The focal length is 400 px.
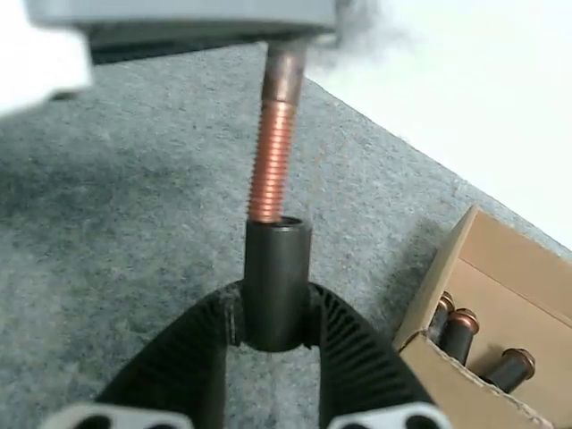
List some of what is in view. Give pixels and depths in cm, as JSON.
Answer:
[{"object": "short black cylindrical sleeve", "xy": [278, 278], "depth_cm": 9.9}]

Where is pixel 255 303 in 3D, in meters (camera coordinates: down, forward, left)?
(0.022, 0.102, 0.011)

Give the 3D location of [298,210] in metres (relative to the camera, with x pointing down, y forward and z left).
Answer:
(-0.004, 0.318, -0.002)

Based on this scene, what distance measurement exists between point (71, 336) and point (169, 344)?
13.6cm

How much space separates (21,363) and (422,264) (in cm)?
26.4

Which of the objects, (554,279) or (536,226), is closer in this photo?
(554,279)

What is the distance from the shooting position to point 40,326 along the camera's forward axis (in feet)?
0.63

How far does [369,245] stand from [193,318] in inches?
9.23

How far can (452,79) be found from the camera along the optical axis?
42.4 centimetres

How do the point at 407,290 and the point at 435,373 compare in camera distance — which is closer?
the point at 435,373

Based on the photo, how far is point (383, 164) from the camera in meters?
0.42

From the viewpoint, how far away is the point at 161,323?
21.2 centimetres

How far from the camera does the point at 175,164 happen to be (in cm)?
31.1

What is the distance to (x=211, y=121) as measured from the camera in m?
0.38

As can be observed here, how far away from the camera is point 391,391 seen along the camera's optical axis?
8.1cm

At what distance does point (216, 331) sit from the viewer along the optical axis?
0.09m

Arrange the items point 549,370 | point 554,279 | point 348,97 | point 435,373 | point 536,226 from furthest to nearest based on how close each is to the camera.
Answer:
1. point 348,97
2. point 536,226
3. point 554,279
4. point 549,370
5. point 435,373

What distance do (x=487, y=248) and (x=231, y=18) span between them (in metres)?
0.29
